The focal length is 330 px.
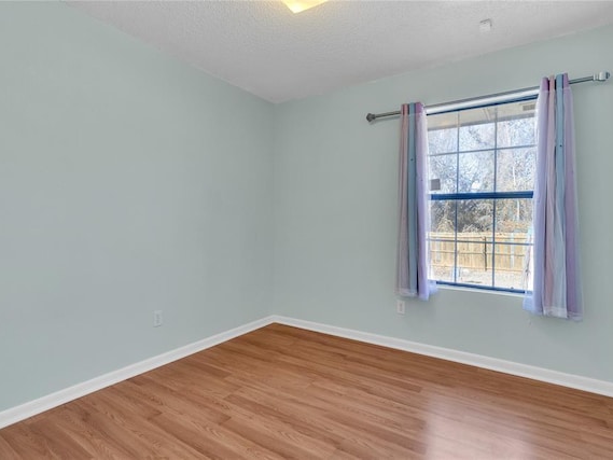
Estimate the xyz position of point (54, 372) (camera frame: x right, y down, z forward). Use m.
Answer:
(-1.62, 0.92, 2.16)

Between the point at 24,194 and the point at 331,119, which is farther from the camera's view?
the point at 331,119

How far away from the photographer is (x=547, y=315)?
7.98ft

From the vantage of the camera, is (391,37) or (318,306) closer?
(391,37)

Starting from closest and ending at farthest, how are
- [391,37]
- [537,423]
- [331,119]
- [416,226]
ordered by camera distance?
[537,423] → [391,37] → [416,226] → [331,119]

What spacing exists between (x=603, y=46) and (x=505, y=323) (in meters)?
2.11

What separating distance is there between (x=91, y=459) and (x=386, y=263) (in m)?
2.55

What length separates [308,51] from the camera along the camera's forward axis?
2.72m

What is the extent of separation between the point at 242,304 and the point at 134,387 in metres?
1.35

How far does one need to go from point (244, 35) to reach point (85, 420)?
276 cm

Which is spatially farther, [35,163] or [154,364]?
[154,364]

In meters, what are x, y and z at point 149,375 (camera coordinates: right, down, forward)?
(-1.21, 1.12, 2.59)

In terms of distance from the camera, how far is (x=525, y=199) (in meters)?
2.61

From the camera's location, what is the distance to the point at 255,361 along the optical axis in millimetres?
2858

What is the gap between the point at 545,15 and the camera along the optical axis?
87.6 inches

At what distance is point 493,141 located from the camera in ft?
9.00

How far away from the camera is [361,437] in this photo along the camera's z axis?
1.84 m

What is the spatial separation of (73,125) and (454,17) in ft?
8.69

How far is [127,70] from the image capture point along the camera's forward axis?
8.31 ft

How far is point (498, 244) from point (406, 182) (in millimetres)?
899

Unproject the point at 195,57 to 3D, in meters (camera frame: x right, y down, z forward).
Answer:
(-0.95, -1.47, 2.86)

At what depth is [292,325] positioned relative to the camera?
382cm

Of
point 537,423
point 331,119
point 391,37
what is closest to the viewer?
point 537,423
